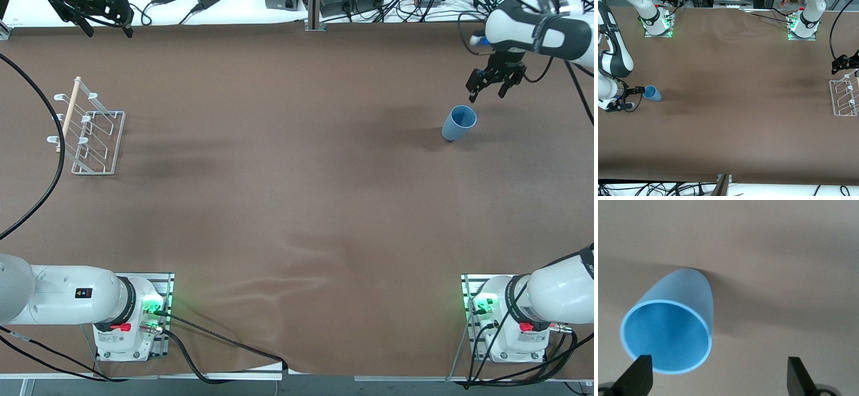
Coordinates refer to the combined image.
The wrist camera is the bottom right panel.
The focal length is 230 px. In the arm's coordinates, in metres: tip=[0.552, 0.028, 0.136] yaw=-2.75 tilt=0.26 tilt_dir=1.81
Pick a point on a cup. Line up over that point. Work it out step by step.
Cup: pixel (669, 323)
Where the gripper would land: (731, 285)
Offset right in the image ≈ -0.071 m
Offset up in the image ≈ -0.030 m
Image right, in the arm's axes = (cos(yaw), sin(yaw)) = (cos(-2.75), sin(-2.75)) = (-0.924, -0.382)
Image up, in the arm's axes = (-sin(yaw), cos(yaw)) = (0.382, -0.924)
Move = offset right · image right + offset up · image up = -0.071 · (-0.924, -0.382) + (-0.030) · (0.382, -0.924) = (0.054, 0.055) m
Goal = tip + move = (0.552, 0.028) + (0.054, 0.055) = (0.606, 0.083) m
Length of the move = √(0.054² + 0.055²) = 0.077 m
Lined up already (within 0.02 m)? 0.077 ≥ 0.02, so no
